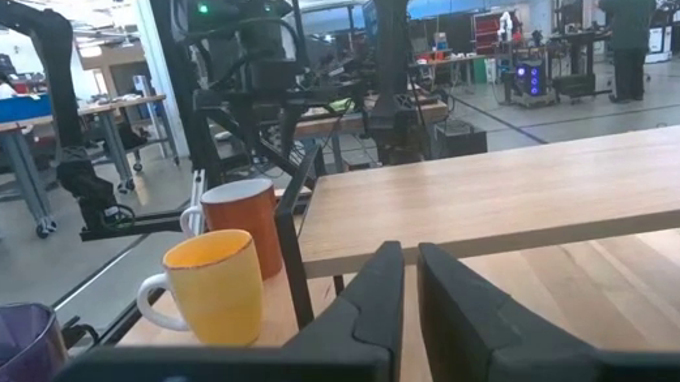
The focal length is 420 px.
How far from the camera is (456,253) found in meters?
0.247

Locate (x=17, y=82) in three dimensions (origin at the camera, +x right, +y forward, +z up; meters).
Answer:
(-2.516, 3.428, 0.846)

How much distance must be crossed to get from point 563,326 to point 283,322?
27.7 cm

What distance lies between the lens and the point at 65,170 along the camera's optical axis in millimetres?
802

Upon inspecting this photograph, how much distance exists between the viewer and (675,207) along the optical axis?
0.240 meters

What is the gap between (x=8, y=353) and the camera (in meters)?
0.235

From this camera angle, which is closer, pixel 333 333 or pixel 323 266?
pixel 333 333

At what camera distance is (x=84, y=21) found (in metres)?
4.050

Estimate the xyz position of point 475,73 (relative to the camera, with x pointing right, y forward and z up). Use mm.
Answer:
(1340, 4096, 1154)

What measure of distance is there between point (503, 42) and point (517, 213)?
426.7 centimetres

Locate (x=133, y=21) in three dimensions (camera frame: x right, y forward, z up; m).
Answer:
(-1.954, 4.129, 1.612)

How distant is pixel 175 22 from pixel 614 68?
4438mm

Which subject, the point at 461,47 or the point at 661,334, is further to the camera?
the point at 461,47

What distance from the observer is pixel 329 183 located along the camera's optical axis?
0.405 metres

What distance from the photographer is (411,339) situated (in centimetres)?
38.9

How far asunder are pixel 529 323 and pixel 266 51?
532 mm

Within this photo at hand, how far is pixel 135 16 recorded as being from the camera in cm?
410.6

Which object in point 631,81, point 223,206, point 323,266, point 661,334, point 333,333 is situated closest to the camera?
point 333,333

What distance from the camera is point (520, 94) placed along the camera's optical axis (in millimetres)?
4089

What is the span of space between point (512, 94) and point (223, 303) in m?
4.276

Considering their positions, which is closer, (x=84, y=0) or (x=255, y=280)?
(x=255, y=280)

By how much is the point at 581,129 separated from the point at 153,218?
124.21 inches

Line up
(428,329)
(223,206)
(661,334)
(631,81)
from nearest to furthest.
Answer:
(428,329), (661,334), (223,206), (631,81)
